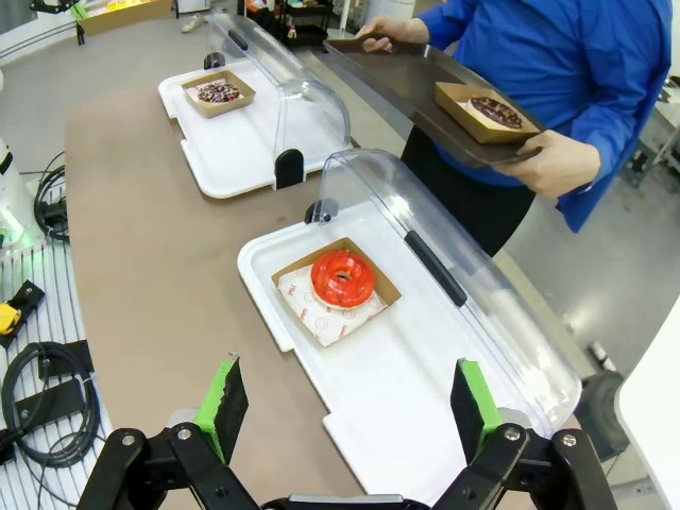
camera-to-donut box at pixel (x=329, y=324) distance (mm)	529
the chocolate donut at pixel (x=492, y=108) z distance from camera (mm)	494
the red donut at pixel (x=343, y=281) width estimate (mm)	89
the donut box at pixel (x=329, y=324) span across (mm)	136
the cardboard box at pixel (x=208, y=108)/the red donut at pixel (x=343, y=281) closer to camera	red donut
